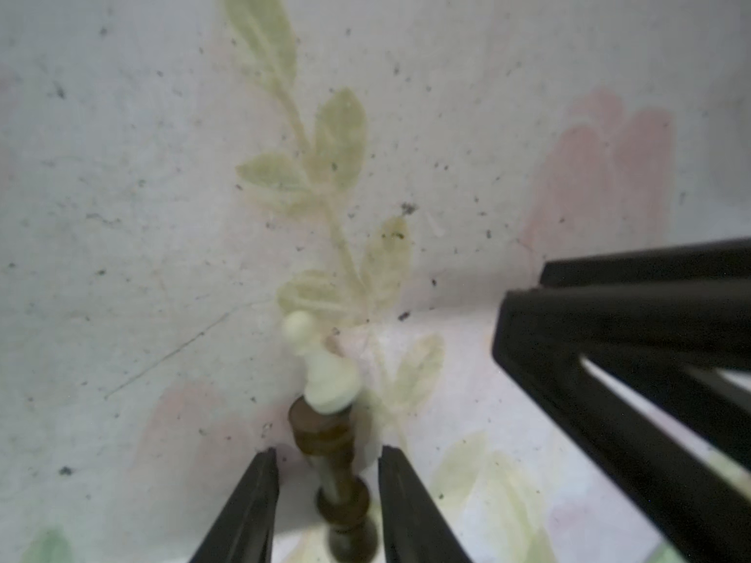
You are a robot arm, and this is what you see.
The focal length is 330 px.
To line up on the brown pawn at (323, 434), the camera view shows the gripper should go up.
